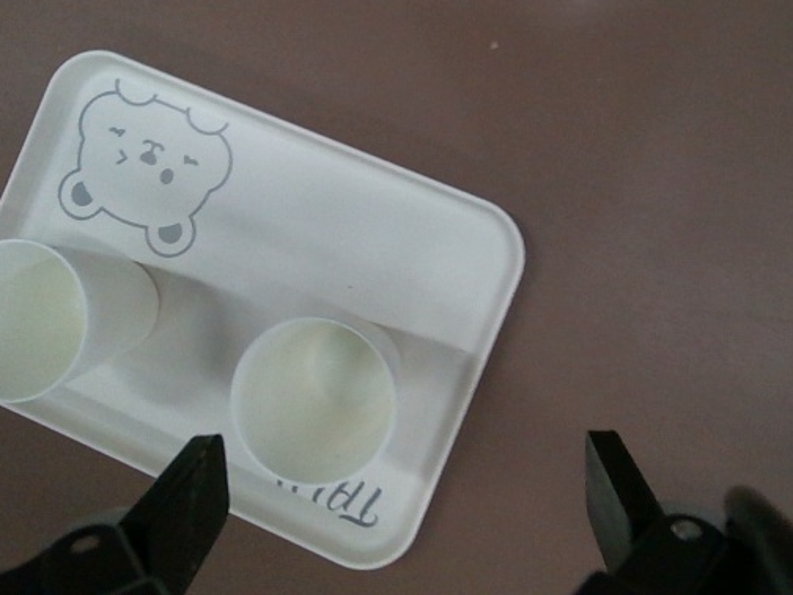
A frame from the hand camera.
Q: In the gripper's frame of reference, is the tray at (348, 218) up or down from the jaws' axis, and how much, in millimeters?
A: 38 millimeters up
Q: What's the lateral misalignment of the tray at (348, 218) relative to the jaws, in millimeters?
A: 45 millimeters left
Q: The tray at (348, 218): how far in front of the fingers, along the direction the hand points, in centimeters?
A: 20.4 centimeters
